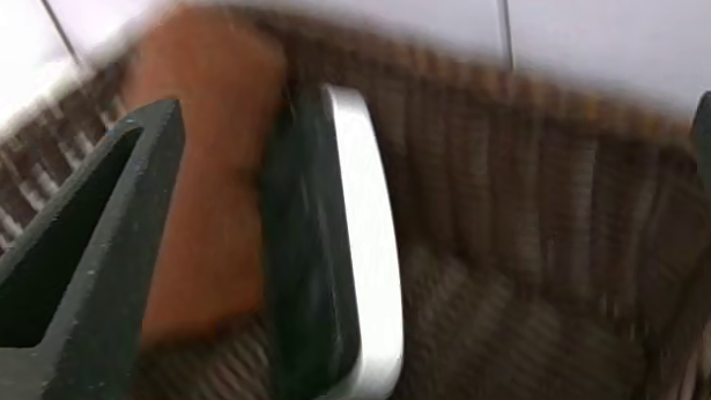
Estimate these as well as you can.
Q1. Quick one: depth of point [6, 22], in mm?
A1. 577 mm.

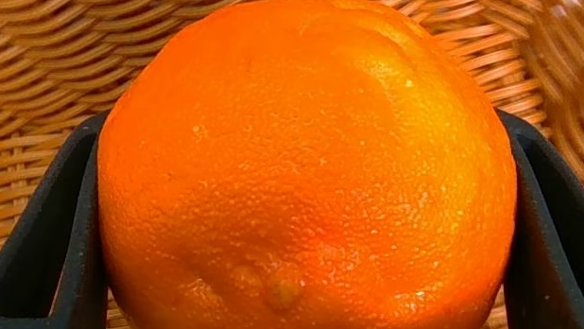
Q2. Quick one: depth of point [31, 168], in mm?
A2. 208 mm.

